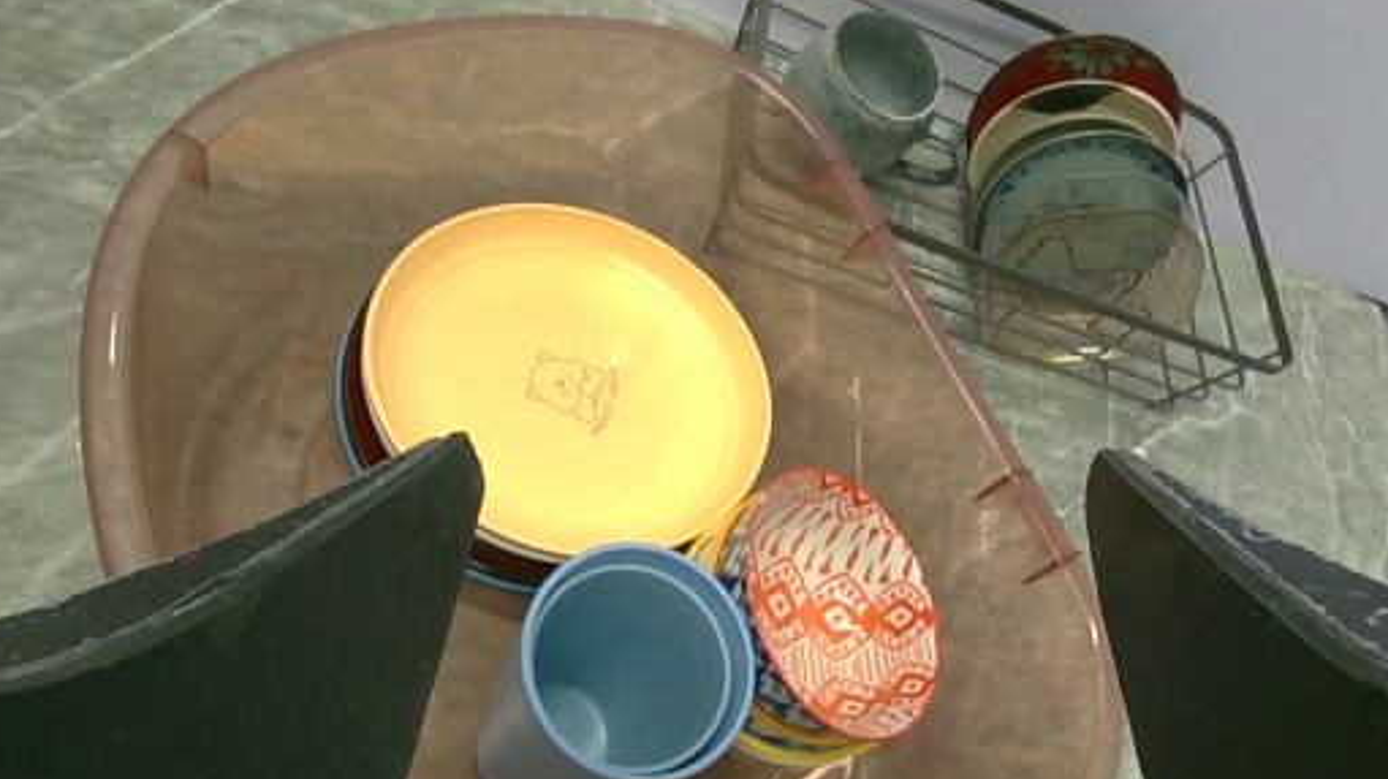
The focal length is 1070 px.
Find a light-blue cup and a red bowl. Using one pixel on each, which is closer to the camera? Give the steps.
Light-blue cup: pixel (623, 693), depth ≈ 45.9 cm
Red bowl: pixel (1076, 61), depth ≈ 74.2 cm
Compare the depths: 45.9 < 74.2
Closer to the camera: light-blue cup
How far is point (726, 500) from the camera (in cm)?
51.0
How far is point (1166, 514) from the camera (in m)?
0.116
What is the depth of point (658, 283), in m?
0.578
